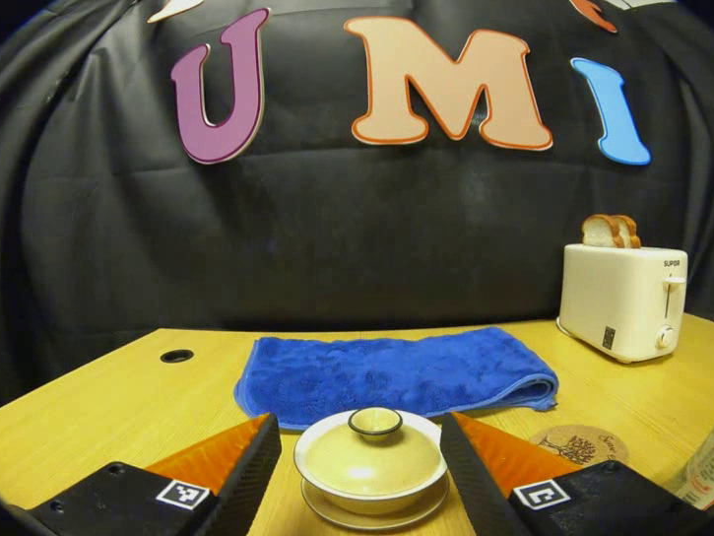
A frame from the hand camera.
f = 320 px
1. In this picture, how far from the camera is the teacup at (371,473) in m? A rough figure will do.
0.12 m.
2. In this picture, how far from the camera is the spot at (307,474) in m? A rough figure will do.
0.12 m.
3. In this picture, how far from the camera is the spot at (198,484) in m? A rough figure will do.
0.07 m.
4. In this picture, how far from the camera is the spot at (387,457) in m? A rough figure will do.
0.13 m.
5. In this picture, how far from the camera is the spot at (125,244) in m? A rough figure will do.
0.50 m.
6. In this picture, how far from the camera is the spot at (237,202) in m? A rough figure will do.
0.49 m.
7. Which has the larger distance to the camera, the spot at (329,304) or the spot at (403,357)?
The spot at (329,304).
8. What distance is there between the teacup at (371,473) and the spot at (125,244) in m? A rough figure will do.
0.62 m.
